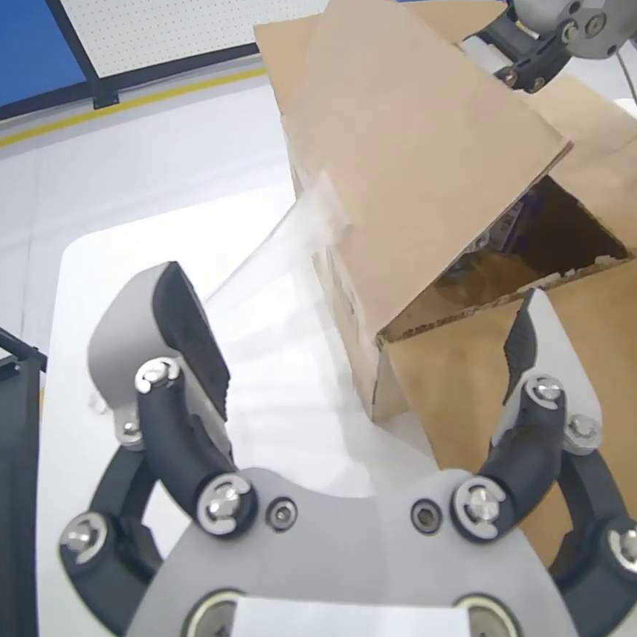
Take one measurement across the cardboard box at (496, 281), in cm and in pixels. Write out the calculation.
True span ≈ 34.1 cm
Endpoints: (391, 415), (628, 117)
Span in pixels = √((628 - 391)² + (415 - 117)²) = 381 px
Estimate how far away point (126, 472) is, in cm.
7.4
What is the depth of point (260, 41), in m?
0.338
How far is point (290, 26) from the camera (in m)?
0.349
